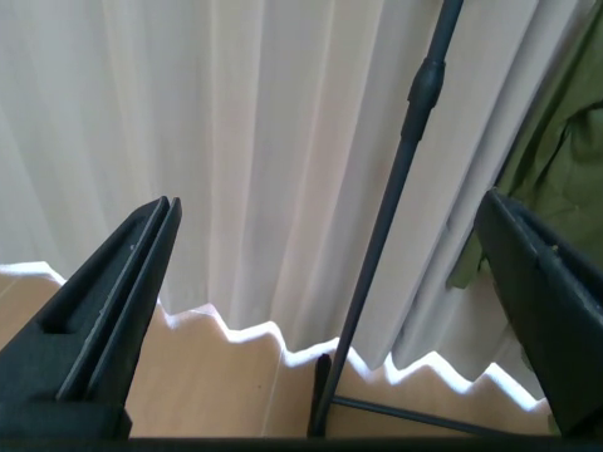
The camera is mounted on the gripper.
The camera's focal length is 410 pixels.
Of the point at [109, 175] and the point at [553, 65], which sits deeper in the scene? point at [109, 175]
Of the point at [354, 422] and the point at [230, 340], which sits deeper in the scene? point at [230, 340]
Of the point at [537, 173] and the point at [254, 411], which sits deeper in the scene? point at [254, 411]
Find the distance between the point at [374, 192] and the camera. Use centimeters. 83.7
